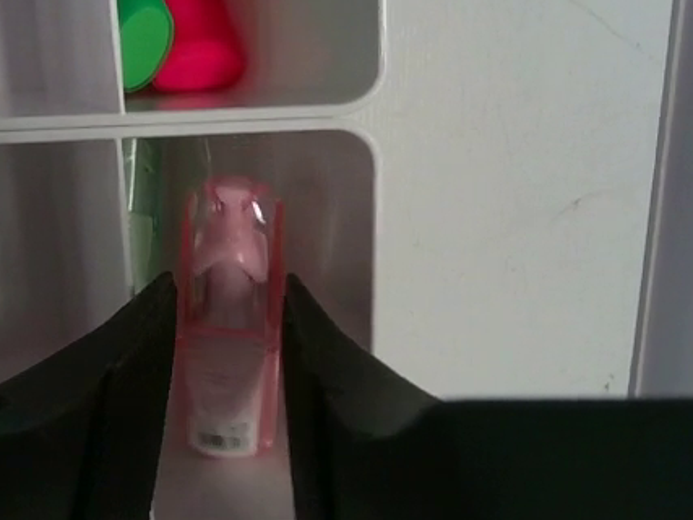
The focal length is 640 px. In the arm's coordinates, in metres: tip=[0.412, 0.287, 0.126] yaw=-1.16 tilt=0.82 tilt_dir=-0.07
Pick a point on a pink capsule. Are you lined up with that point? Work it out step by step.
Pink capsule: pixel (229, 306)
Spot straight below the gripper: (226, 288)
Offset right in the image: about -0.003 m
Offset up in the image: about -0.002 m
Image right, in the arm's axes = (cos(yaw), sin(yaw)) = (cos(-1.16), sin(-1.16)) = (0.399, -0.917)
Image up, in the arm's axes = (-sin(yaw), cos(yaw)) = (0.917, 0.399)
Move = offset right * image right + offset up * image up = -0.003 * (0.399, -0.917) + (-0.002) * (0.917, 0.399) = (-0.003, 0.002) m
New position = tip + move = (0.412, 0.287) + (-0.003, 0.002) = (0.409, 0.289) m
Length of the move = sqrt((-0.003)^2 + 0.002^2) = 0.004 m
Lined up (within 0.02 m)? 0.004 < 0.02, so yes
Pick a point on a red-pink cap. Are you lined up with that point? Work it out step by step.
Red-pink cap: pixel (197, 46)
Spot straight below the gripper: (226, 288)
Offset right in the image: about 0.004 m
Offset up in the image: about 0.057 m
Image right, in the arm's axes = (cos(yaw), sin(yaw)) = (cos(-1.16), sin(-1.16)) = (0.399, -0.917)
Image up, in the arm's axes = (-sin(yaw), cos(yaw)) = (0.917, 0.399)
Move = offset right * image right + offset up * image up = 0.004 * (0.399, -0.917) + 0.057 * (0.917, 0.399) = (0.054, 0.019) m
New position = tip + move = (0.412, 0.287) + (0.054, 0.019) = (0.466, 0.306) m
Length of the move = sqrt(0.054^2 + 0.019^2) = 0.057 m
Lined up (within 0.02 m)? 0.057 >= 0.02, so no
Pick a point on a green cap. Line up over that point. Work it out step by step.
Green cap: pixel (140, 30)
Spot straight below the gripper: (226, 288)
Offset right in the image: about -0.016 m
Offset up in the image: about 0.058 m
Image right, in the arm's axes = (cos(yaw), sin(yaw)) = (cos(-1.16), sin(-1.16)) = (0.399, -0.917)
Image up, in the arm's axes = (-sin(yaw), cos(yaw)) = (0.917, 0.399)
Move = offset right * image right + offset up * image up = -0.016 * (0.399, -0.917) + 0.058 * (0.917, 0.399) = (0.047, 0.038) m
New position = tip + move = (0.412, 0.287) + (0.047, 0.038) = (0.459, 0.325) m
Length of the move = sqrt(0.047^2 + 0.038^2) = 0.060 m
Lined up to begin with (within 0.02 m)? 0.060 >= 0.02, so no
